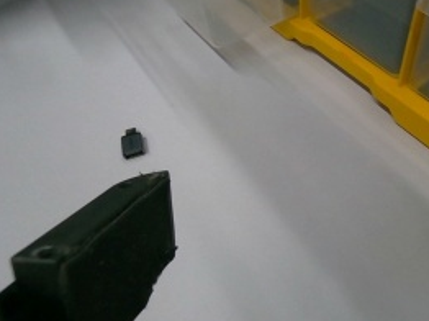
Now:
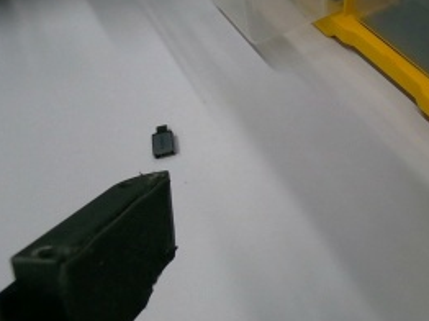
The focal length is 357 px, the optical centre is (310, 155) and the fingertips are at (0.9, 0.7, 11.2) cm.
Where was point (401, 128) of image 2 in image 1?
[358, 116]
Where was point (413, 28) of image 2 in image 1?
[362, 24]
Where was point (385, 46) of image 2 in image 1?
[339, 43]
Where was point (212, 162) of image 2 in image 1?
[180, 160]
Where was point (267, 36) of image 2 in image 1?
[229, 40]
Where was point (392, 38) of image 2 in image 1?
[345, 36]
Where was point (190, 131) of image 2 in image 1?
[159, 133]
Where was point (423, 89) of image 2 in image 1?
[375, 78]
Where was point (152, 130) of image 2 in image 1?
[121, 133]
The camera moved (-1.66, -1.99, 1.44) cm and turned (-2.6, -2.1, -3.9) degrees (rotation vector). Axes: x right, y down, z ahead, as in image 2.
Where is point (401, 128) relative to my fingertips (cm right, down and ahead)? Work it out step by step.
Same point in image 1: (358, 116)
Lens distortion: small
Corrected for the turn = (358, 116) rotated by (2.6, 2.1, 3.9) degrees = (375, 103)
Disparity in x = 375 - 401 = -26 px
Pixels from centre = 375 - 310 = 65 px
Depth = (focal length · move right - pixels from centre · move ahead) / disparity = (357 · (-1.66) - 65 · 1.44) / (-26) = (-592.62 - 93.6) / (-26) = -686.22 / (-26) = 26.4 cm
Right of the camera = (x - centre x) · depth / focal length = (401 - 310) · 26.4 / 357 = 6.7 cm
Down from the camera = (y - centre y) · depth / focal length = (128 - 155) · 26.4 / 357 = -2.0 cm
From the fingertips = (right, down, depth) - fingertips = (6.7, -2.0, 26.4) - (0.9, 0.7, 11.2) = (5.8, -2.7, 15.2) cm
Would closing now pinch that exact spot? no
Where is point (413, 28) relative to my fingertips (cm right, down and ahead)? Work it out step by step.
Same point in image 1: (362, 24)
Lens distortion: small
Corrected for the turn = (362, 24) rotated by (2.6, 2.1, 3.9) degrees = (386, 9)
Disparity in x = 386 - 413 = -27 px
Pixels from centre = 386 - 310 = 76 px
Depth = (focal length · move right - pixels from centre · move ahead) / disparity = (357 · (-1.66) - 76 · 1.44) / (-27) = (-592.62 - 109.44) / (-27) = -702.06 / (-27) = 26.0 cm
Right of the camera = (x - centre x) · depth / focal length = (413 - 310) · 26.0 / 357 = 7.5 cm
Down from the camera = (y - centre y) · depth / focal length = (28 - 155) · 26.0 / 357 = -9.2 cm
From the fingertips = (right, down, depth) - fingertips = (7.5, -9.2, 26.0) - (0.9, 0.7, 11.2) = (6.6, -9.9, 14.8) cm
Would closing now pinch that exact spot? no
